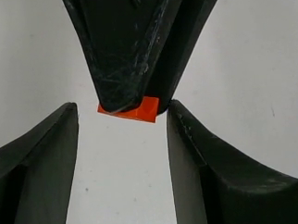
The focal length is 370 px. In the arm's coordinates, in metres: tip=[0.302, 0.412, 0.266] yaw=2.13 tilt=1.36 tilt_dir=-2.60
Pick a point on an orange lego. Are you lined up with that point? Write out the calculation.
Orange lego: pixel (149, 109)
Spot straight below the gripper: (122, 109)
Offset right in the image ≈ 0.009 m
Offset up in the image ≈ -0.006 m
Image right, in the arm's axes = (cos(yaw), sin(yaw)) = (cos(2.13), sin(2.13)) = (-0.531, 0.848)
Image up, in the arm's axes = (-sin(yaw), cos(yaw)) = (-0.848, -0.531)
Move = offset right * image right + offset up * image up = 0.009 * (-0.531, 0.848) + (-0.006) * (-0.848, -0.531) = (0.000, 0.011) m
Goal = tip + move = (0.302, 0.412) + (0.000, 0.011) = (0.302, 0.423) m
Length of the move = sqrt(0.000^2 + 0.011^2) = 0.011 m
Lined up (within 0.02 m)? 0.011 < 0.02, so yes
